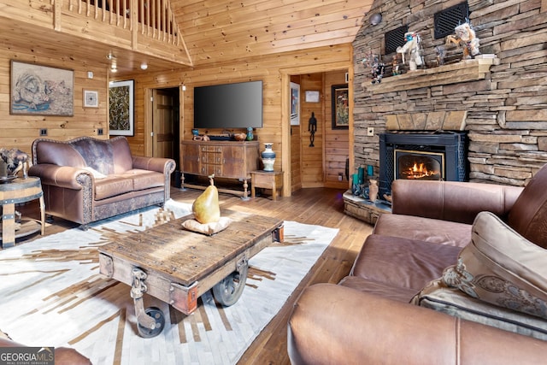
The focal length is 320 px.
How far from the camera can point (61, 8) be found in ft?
13.1

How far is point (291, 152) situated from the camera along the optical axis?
5590mm

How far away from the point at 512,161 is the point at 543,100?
0.52 m

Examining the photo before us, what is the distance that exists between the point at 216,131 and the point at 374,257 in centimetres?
497

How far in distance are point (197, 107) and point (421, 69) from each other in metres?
4.09

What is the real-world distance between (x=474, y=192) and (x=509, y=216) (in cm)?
31

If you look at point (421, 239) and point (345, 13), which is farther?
point (345, 13)

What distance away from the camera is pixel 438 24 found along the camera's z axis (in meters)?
3.23

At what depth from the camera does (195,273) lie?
1458 millimetres

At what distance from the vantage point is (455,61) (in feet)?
10.0

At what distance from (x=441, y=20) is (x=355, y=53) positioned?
56.0 inches

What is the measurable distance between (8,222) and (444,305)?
3.45 metres

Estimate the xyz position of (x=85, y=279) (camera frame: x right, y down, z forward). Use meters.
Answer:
(-1.31, 0.68, 2.20)

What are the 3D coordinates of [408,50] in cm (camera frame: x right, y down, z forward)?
(148, -143, 343)

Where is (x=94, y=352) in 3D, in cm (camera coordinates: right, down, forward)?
(-84, 80, 148)

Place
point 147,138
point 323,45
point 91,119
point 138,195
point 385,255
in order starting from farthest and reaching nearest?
point 147,138 > point 91,119 > point 323,45 > point 138,195 > point 385,255

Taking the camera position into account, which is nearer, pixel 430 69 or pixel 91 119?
pixel 430 69

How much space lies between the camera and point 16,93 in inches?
185

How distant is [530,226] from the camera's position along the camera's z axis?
4.48 feet

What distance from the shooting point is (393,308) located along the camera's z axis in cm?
69

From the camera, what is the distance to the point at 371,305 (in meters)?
0.71

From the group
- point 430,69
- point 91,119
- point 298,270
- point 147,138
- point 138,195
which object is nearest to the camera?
point 298,270

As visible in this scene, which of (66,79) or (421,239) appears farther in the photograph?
(66,79)
